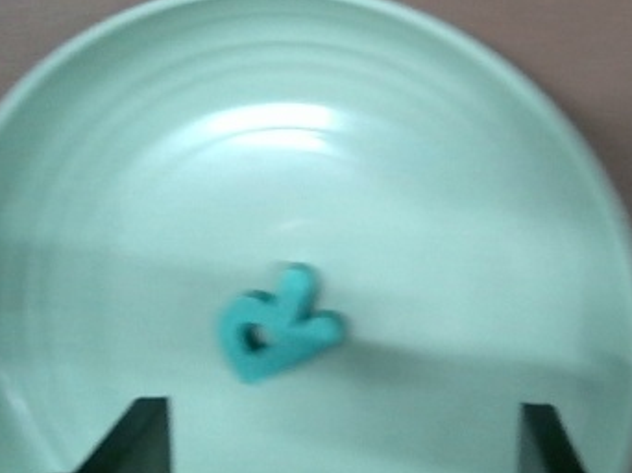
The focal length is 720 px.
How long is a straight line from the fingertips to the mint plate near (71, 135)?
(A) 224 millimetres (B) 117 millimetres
(B) 117 millimetres
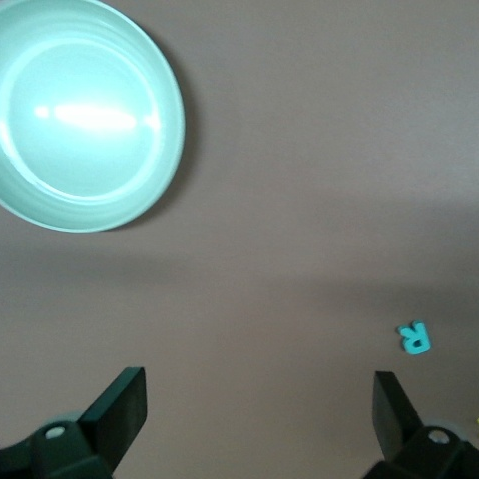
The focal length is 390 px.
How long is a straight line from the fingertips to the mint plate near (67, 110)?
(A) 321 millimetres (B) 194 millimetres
(A) 321 millimetres
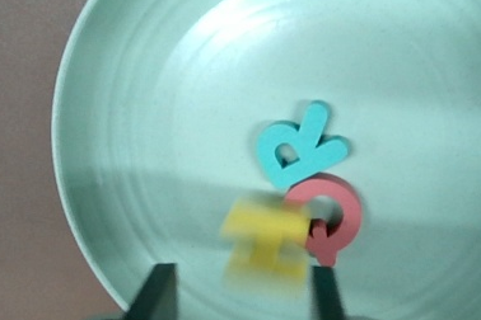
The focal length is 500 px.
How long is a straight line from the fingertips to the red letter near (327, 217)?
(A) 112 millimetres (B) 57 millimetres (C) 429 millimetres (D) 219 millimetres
(B) 57 millimetres
